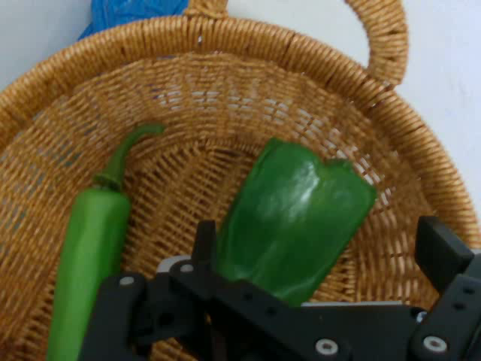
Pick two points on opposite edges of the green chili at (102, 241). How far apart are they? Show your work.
Actual span ≈ 3.1 cm
Edges: (67, 231), (122, 248)
Span in the image = √((122 − 67)² + (248 − 231)²) = 58 px
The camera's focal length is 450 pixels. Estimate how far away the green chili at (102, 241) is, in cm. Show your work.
Distance = focal length × actual span ÷ span in the image = 450 × 3.1 ÷ 58 = 24.1 cm
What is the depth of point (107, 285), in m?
0.127
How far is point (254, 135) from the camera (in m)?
0.270
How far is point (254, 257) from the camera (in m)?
0.210
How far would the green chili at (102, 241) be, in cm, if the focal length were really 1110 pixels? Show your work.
Distance = focal length × actual span ÷ span in the image = 1110 × 3.1 ÷ 58 = 59.3 cm
